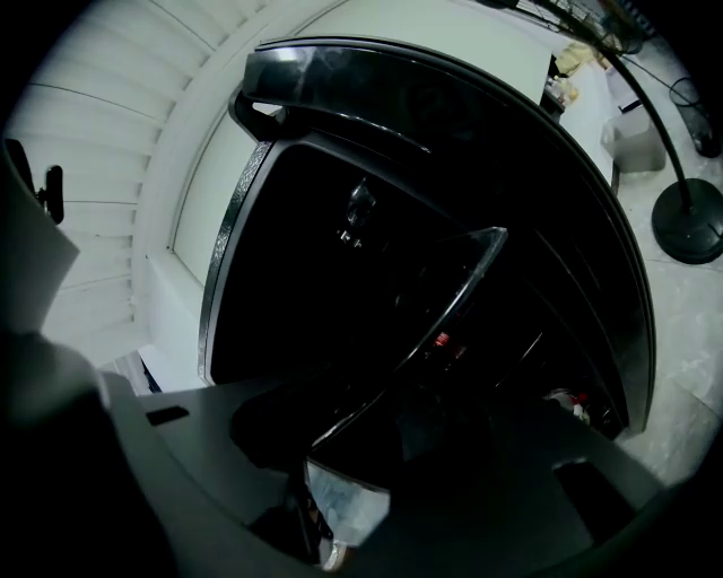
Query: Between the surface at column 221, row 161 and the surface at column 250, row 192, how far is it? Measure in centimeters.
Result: 136.6 cm
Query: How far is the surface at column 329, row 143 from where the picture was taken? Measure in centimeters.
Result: 10.2 cm
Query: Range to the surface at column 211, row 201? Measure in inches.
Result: 35.7 in
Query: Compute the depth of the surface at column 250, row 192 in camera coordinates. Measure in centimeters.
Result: 12.3 cm
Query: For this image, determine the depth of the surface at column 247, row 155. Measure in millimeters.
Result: 797 mm
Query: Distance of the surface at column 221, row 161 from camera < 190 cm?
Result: yes
